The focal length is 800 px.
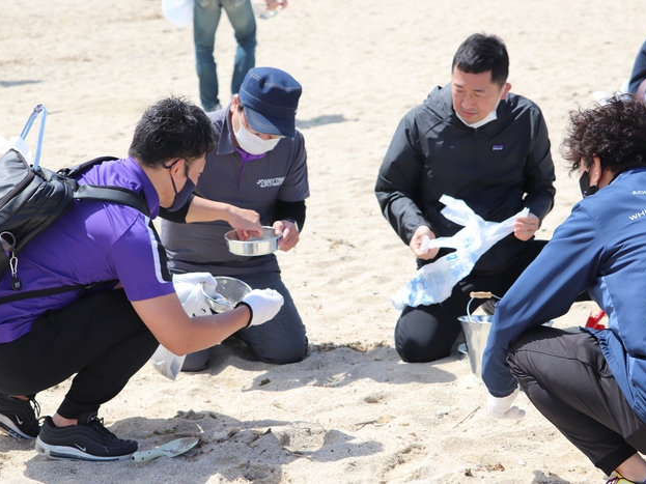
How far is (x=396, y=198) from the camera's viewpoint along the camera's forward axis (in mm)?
3843

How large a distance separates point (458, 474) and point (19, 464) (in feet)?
4.91

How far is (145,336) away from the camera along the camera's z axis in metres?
2.81

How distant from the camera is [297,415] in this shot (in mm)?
3161

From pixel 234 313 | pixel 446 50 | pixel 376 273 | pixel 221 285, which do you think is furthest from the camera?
pixel 446 50

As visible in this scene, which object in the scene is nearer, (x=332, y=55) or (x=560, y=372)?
(x=560, y=372)

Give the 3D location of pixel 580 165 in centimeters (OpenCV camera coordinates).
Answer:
(83, -25, 259)

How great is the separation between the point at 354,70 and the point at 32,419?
7444mm

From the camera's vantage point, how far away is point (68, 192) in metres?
2.56

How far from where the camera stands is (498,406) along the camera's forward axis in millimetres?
2650

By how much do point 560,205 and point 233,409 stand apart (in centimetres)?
314

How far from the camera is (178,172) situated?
9.10ft

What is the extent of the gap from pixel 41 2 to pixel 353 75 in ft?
24.7

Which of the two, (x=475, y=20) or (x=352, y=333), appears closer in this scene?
(x=352, y=333)

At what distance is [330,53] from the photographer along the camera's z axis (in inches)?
418

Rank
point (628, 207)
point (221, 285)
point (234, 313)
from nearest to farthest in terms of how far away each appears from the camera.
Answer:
point (628, 207) → point (234, 313) → point (221, 285)

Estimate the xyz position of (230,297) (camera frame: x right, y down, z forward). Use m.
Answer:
(-0.43, 0.26, 3.75)

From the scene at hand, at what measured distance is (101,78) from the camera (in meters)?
9.42

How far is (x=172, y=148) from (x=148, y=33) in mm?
10078

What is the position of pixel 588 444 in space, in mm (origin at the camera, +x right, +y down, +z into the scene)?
(804, 612, 2419)

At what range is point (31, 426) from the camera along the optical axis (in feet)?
9.67

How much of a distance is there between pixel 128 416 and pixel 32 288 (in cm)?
80

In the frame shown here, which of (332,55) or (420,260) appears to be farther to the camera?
(332,55)
